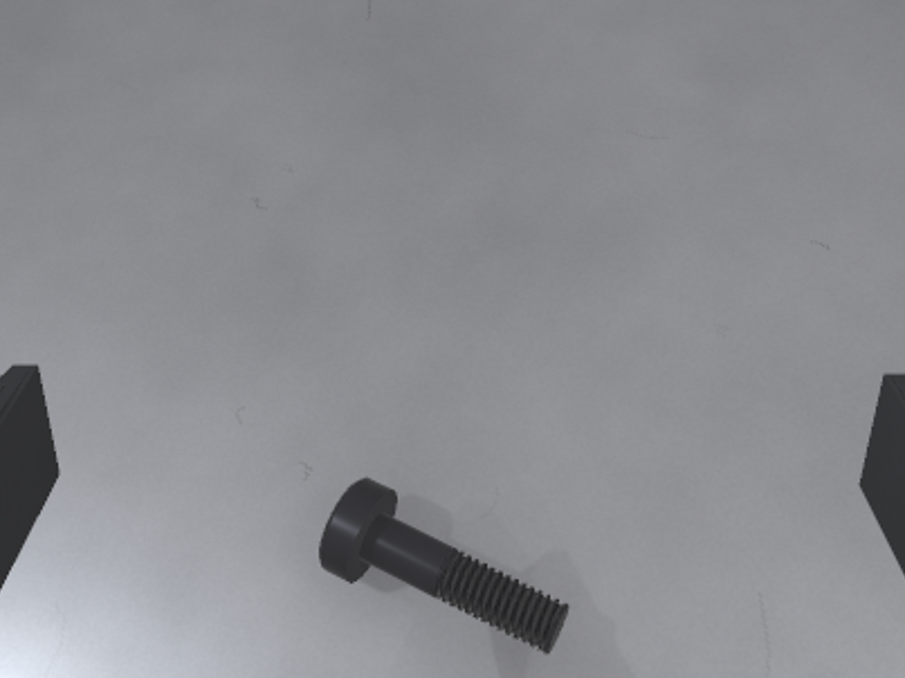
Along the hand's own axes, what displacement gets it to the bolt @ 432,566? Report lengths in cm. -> left 0.3 centimetres, down 5.8 centimetres, forward 3.6 centimetres
